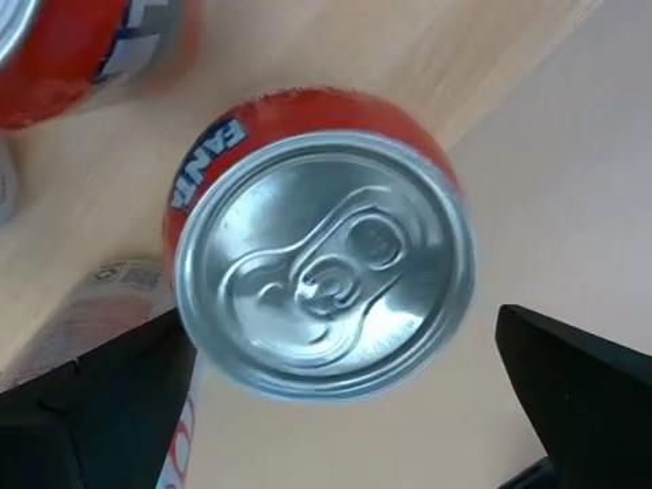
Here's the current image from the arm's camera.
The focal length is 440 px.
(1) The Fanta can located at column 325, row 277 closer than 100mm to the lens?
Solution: Yes
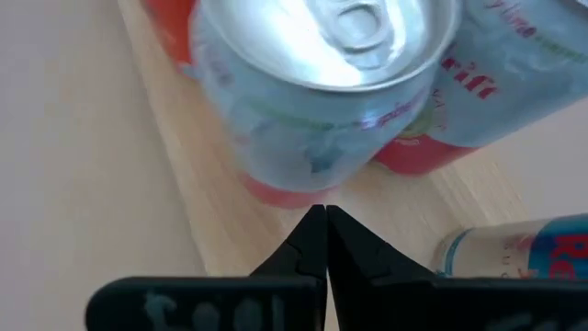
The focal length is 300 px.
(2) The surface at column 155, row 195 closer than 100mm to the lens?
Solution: No
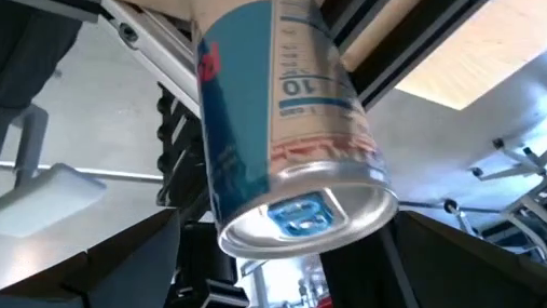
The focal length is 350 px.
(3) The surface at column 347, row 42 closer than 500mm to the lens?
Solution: Yes
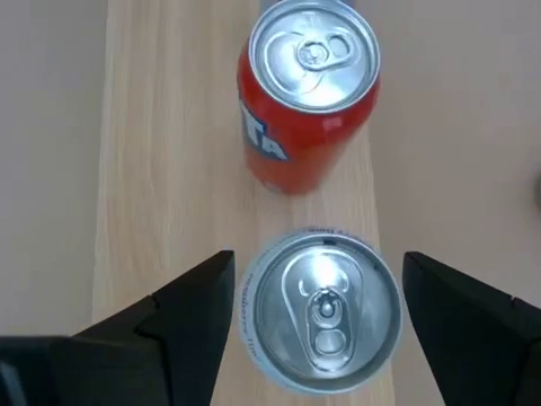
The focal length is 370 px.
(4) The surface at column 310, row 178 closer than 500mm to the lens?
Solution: Yes
